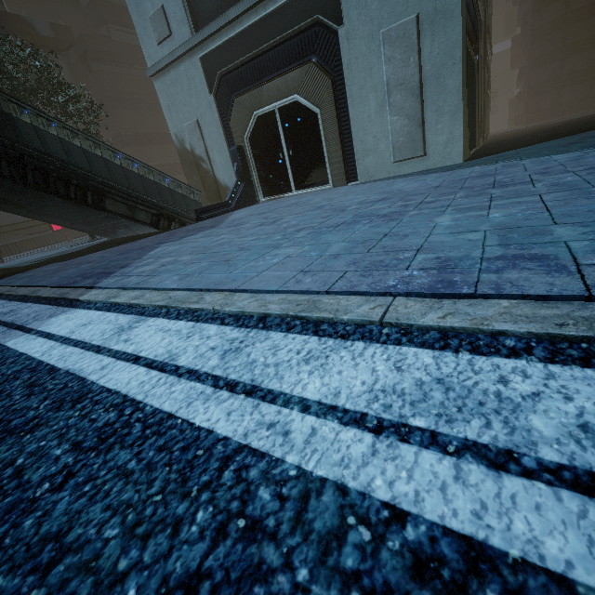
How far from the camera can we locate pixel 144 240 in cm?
836

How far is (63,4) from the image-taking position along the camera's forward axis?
2781 cm

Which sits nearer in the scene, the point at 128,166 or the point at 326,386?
the point at 326,386

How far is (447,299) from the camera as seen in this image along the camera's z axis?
1.54 m

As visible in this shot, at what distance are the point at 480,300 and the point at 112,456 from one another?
66.7 inches

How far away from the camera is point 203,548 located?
72cm

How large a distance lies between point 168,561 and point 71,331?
241cm

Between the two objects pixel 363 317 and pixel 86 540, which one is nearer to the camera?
pixel 86 540

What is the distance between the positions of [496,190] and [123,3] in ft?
133

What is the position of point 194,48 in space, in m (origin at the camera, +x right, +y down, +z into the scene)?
(-3.97, -9.62, 11.51)

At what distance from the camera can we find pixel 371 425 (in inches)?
37.1

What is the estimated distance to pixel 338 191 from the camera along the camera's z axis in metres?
8.81

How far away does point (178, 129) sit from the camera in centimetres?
1362

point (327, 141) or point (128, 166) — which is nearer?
point (128, 166)

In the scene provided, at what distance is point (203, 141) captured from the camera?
13.2m

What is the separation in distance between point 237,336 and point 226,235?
4.03 metres

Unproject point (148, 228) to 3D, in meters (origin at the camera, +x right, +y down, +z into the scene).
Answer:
(-5.15, -2.39, 10.27)

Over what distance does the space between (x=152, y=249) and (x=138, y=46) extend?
33748 millimetres

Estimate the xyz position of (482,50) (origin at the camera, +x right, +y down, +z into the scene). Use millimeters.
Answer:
(8878, -11875, 14312)

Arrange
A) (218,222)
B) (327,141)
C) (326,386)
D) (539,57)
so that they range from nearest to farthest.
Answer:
(326,386)
(218,222)
(327,141)
(539,57)

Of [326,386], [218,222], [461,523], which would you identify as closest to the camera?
[461,523]

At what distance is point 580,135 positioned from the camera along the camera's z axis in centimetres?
831

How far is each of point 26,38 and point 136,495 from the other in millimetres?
34413
